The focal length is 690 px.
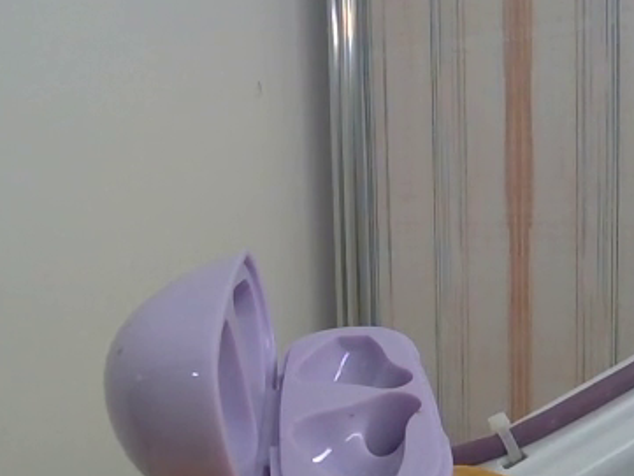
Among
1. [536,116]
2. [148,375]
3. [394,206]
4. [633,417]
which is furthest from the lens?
[394,206]

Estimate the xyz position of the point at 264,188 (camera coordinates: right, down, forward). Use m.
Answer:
(-0.070, -0.067, 0.947)

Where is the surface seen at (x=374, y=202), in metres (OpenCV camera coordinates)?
(0.084, -0.050, 0.976)

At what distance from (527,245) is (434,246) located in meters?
0.13

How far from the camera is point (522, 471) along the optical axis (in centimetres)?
20.6

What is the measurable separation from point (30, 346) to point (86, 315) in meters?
0.07

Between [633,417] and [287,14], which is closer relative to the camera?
[633,417]

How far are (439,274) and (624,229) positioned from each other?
0.25 meters

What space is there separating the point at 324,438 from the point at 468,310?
84.4cm

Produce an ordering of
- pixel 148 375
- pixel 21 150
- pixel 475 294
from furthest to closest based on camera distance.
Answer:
pixel 475 294 > pixel 21 150 > pixel 148 375

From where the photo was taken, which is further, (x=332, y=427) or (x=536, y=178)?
(x=536, y=178)

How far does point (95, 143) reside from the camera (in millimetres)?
751

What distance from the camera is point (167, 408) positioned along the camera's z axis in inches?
2.66

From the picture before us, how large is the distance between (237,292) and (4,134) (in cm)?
66.3

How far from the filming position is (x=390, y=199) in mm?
959

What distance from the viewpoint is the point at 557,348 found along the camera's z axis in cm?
82.1

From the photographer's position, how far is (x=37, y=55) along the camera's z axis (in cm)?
69.9

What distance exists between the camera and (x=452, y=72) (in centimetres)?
88.7

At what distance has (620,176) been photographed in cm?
76.2

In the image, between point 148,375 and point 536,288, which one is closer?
point 148,375

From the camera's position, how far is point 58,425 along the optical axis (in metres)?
0.73

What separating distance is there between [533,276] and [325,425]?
0.80m

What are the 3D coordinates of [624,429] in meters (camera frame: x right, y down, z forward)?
(0.095, 0.059, 0.204)
